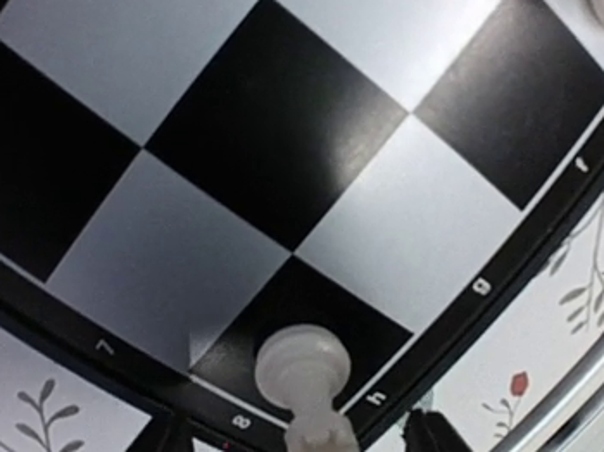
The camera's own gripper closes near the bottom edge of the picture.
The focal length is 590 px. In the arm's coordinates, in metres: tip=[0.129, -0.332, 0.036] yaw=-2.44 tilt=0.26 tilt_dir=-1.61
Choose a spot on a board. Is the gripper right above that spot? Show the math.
Board: pixel (192, 78)
Where the gripper would land: (298, 438)
Gap right in the picture ≈ -0.014 m
Gap up in the picture ≈ 0.061 m
Picture right, in the arm's axes = (cos(yaw), sin(yaw)) = (cos(-2.44), sin(-2.44)) = (-0.764, -0.645)
Picture up, in the arm's axes = (-sin(yaw), cos(yaw)) = (0.645, -0.764)
Move = gap right × picture right + gap up × picture up = -0.014 × (-0.764, -0.645) + 0.061 × (0.645, -0.764) = (0.050, -0.038) m
Target = tip + move = (0.129, -0.332) + (0.050, -0.038) = (0.179, -0.370) m
Length of the move = √(0.050² + (-0.038)²) = 0.063 m
Lined up (within 0.02 m)? 0.063 ≥ 0.02, so no
